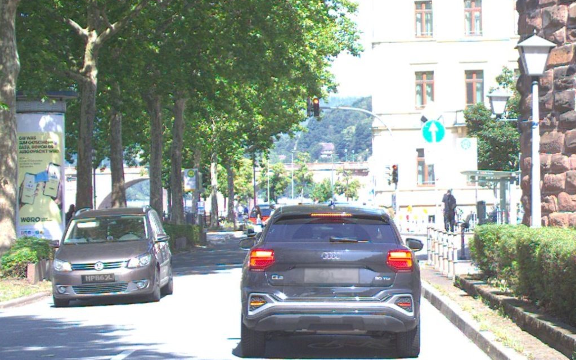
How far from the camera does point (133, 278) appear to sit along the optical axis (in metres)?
32.2

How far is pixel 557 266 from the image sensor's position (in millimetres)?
20620

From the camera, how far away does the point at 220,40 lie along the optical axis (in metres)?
69.9

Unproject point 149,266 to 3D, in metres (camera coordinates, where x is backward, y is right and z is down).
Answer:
(-32.18, -2.30, 1.43)

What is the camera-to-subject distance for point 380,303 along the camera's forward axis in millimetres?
18086

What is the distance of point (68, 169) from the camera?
149 ft

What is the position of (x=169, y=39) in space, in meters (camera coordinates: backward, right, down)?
(-61.34, -3.76, -4.43)

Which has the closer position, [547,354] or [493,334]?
[547,354]

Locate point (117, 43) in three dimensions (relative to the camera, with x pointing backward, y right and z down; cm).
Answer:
(-5406, -473, -380)

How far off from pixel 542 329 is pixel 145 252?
13.1 m

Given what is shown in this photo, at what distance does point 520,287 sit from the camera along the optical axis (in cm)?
2657

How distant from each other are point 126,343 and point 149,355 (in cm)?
207

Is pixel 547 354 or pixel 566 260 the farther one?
pixel 566 260

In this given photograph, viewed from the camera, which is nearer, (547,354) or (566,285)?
(547,354)

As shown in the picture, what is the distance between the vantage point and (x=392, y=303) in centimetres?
1819

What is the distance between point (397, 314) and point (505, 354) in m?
1.62

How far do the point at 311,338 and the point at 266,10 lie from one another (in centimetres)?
4579

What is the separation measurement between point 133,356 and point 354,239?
267 centimetres

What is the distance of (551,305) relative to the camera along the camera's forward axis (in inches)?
871

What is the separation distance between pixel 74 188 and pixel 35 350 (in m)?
24.8

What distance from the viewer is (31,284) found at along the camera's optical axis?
38493mm
